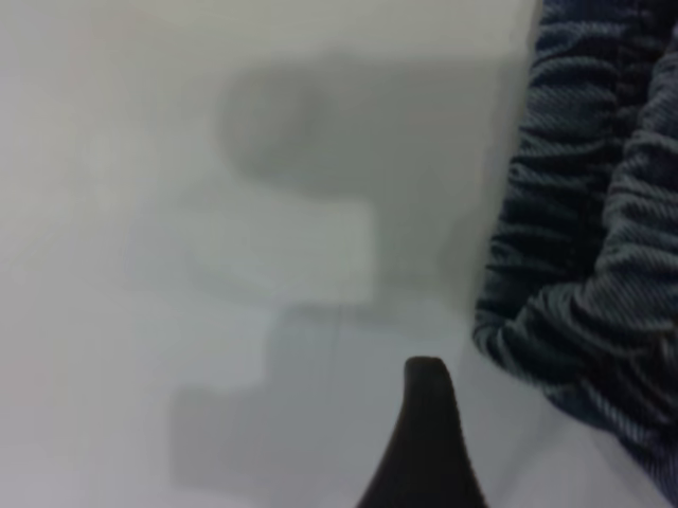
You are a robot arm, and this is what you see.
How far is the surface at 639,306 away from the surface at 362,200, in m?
0.058 metres
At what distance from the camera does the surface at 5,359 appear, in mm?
150 millimetres
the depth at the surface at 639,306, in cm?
11.3 centimetres
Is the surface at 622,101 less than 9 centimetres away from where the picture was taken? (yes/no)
no
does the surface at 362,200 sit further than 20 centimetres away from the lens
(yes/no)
no
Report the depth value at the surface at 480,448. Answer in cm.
14.6 centimetres
